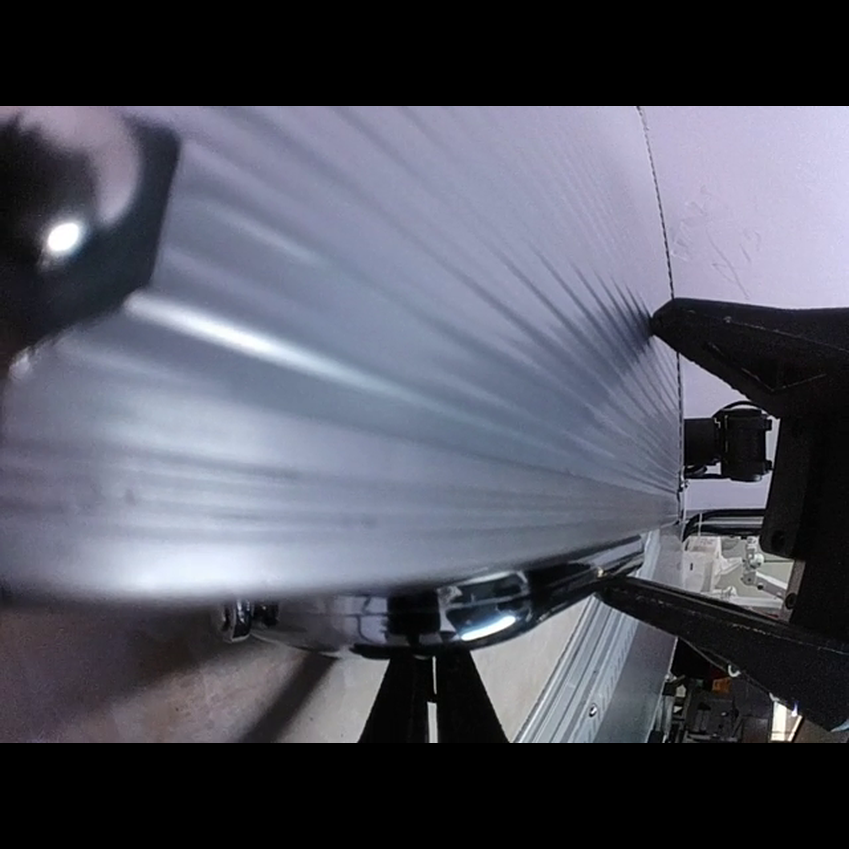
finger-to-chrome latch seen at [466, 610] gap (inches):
0.8
